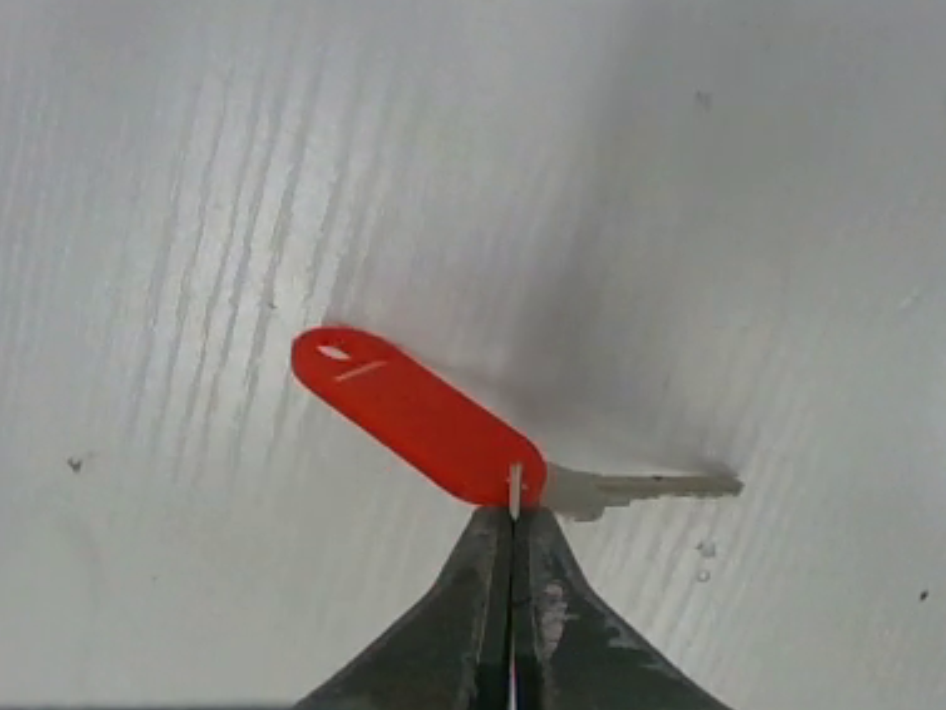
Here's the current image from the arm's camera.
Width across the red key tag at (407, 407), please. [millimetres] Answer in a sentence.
To fit around the red key tag at (407, 407), the fingers should spread 15 millimetres.
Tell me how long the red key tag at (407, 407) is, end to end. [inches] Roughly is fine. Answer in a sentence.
The estimated length of the red key tag at (407, 407) is 2 inches.
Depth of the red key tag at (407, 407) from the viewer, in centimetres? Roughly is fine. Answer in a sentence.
Seen from the camera, the red key tag at (407, 407) lies at a depth of 17 centimetres.
